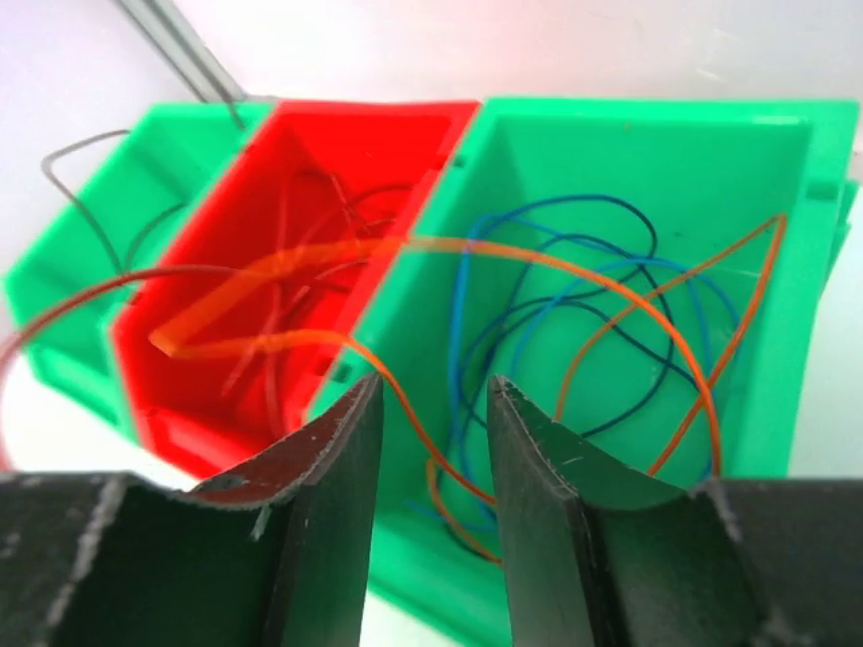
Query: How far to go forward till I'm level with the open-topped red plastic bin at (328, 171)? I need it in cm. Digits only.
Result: 16.4
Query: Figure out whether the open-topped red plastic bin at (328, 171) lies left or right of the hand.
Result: left
